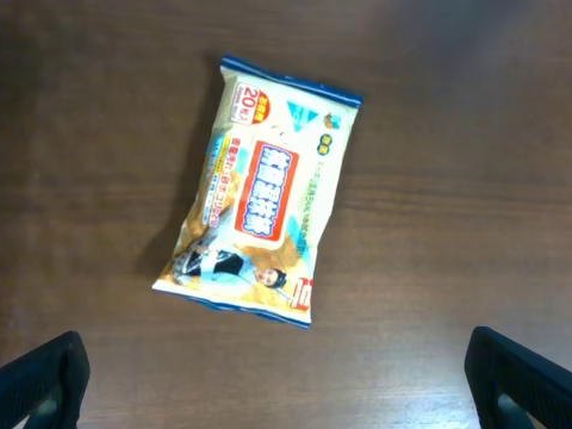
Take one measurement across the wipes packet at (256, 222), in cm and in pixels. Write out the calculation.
Actual size ≈ 21.8 cm
Edge pixels: (230, 309), (300, 80)
Size in the image = sqrt((300 - 230)^2 + (309 - 80)^2) = 239 px
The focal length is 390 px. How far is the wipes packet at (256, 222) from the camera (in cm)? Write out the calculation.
Distance from the camera = focal length * actual size / size in the image = 390 * 21.8 / 239 = 35.6 cm
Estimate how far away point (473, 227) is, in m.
0.395
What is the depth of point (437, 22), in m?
0.427
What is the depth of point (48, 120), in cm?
35.4
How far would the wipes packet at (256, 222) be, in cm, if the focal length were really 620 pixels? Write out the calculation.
Distance from the camera = focal length * actual size / size in the image = 620 * 21.8 / 239 = 56.6 cm
